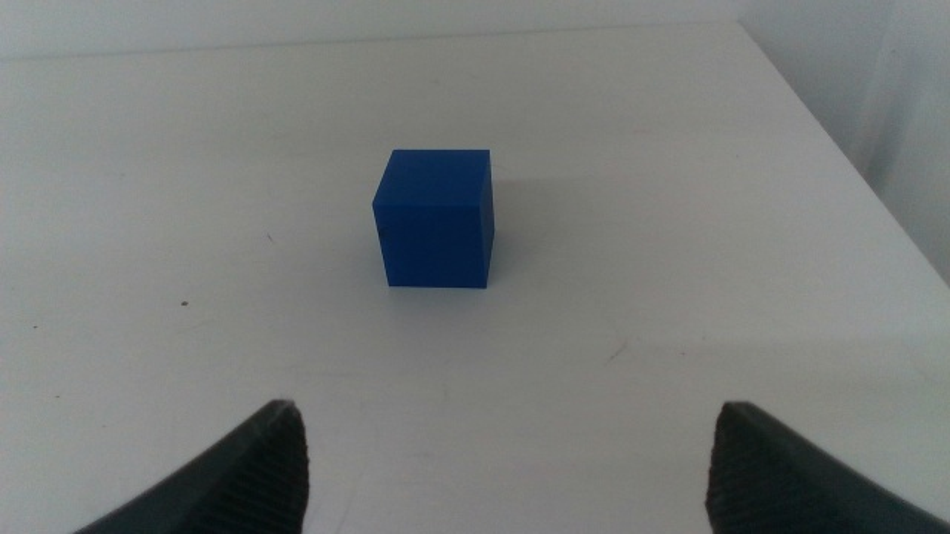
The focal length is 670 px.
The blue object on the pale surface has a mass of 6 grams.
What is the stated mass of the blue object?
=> 6 grams
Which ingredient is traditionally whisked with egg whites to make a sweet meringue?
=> Sugar
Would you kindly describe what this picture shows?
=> A solid blue cube rests on a pale, lightly marked surface, with two dark gripper fingers visible at the lower edge.
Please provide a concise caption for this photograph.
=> Blue cube before an open gripper
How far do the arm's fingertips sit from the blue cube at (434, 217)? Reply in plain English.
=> Distance is 20.0 cm.
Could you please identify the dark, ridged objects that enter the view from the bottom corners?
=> They appear to be the fingers of a gripper.
